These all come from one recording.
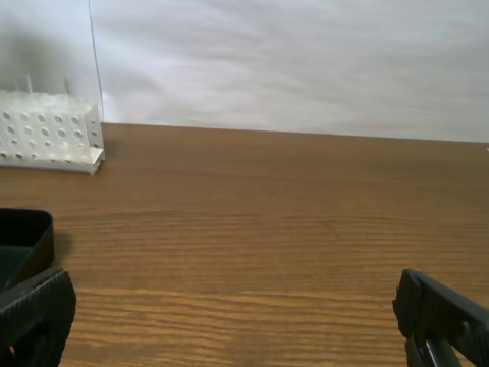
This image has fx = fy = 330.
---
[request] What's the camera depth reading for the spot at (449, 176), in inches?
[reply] 21.5in
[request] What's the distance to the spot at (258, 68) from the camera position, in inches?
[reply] 22.7in
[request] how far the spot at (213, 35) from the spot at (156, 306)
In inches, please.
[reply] 17.1in
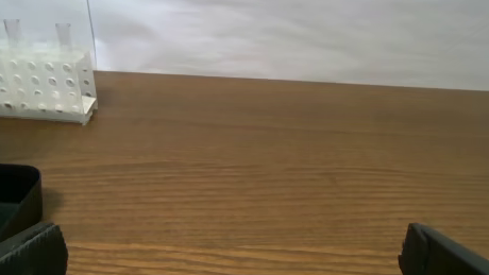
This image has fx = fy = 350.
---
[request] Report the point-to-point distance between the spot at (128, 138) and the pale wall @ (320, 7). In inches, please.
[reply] 14.8in
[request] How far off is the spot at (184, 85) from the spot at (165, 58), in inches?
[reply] 2.6in
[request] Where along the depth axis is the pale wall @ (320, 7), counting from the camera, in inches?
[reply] 22.7in
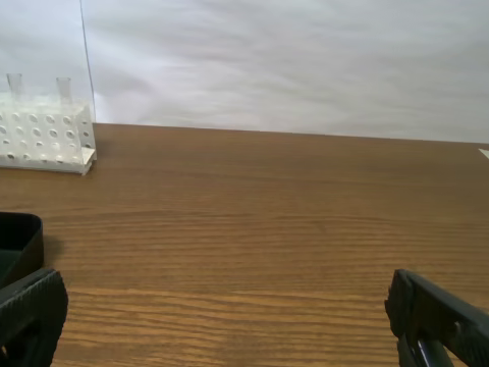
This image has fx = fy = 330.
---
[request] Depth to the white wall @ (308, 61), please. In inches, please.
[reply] 22.9in
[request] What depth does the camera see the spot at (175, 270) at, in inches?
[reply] 12.8in
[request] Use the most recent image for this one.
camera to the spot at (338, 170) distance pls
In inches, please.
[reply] 21.1in
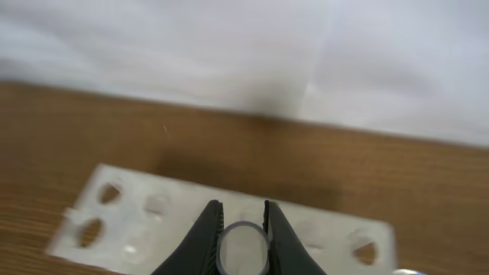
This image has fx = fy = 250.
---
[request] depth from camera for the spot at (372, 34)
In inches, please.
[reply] 7.7in
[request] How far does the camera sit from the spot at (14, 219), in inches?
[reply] 9.1in
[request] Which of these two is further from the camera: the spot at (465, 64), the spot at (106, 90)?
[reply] The spot at (106, 90)
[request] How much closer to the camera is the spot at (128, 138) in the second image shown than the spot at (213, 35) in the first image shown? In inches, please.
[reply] 4.1in
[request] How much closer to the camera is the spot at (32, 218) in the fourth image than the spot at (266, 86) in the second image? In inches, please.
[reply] 14.9in
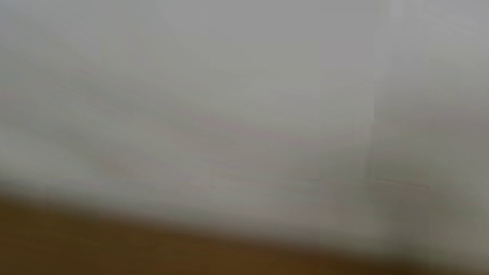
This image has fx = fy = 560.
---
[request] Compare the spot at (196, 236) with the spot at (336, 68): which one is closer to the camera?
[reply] The spot at (336, 68)
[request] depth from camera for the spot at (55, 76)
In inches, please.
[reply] 16.4in
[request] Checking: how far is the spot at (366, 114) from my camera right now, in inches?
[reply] 14.2in
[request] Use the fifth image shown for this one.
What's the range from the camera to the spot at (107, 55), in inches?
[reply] 15.3in
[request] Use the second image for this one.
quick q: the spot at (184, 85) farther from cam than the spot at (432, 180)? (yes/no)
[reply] Yes
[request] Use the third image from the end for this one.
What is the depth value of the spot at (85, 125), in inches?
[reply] 17.4in
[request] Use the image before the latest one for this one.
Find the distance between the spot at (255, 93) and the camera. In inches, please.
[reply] 10.7in
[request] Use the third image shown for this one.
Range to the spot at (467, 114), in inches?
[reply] 26.0in
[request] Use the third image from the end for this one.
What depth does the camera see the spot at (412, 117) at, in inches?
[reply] 25.8in
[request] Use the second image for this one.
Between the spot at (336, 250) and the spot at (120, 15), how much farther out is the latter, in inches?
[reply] 9.5in
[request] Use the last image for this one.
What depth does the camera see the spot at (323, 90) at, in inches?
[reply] 14.1in
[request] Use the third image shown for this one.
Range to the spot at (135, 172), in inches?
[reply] 18.6in
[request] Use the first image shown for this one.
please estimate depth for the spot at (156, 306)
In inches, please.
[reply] 11.3in
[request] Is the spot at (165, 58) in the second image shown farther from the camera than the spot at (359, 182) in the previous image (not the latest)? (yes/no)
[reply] Yes
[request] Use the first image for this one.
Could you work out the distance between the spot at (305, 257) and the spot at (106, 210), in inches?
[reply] 9.4in
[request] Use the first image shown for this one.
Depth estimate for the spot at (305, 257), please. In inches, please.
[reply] 14.1in
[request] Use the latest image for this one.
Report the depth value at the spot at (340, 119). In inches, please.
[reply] 14.6in
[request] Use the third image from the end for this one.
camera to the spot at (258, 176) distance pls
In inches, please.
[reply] 19.6in
